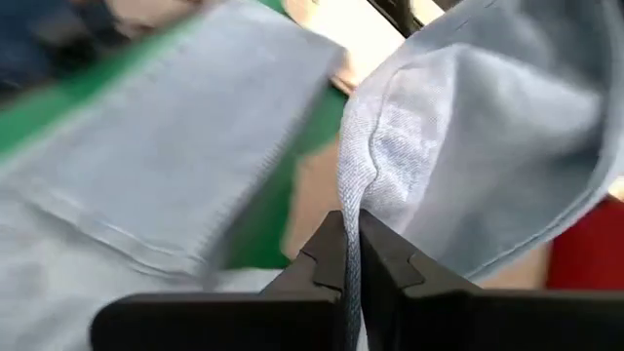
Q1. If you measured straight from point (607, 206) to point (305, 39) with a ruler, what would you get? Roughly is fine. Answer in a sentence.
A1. Point (607, 206) and point (305, 39) are 433 mm apart.

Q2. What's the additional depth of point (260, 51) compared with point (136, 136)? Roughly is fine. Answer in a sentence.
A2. The depth of point (260, 51) exceeds that of point (136, 136) by 92 mm.

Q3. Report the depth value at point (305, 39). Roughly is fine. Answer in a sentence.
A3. Point (305, 39) has a depth from the camera of 444 mm.

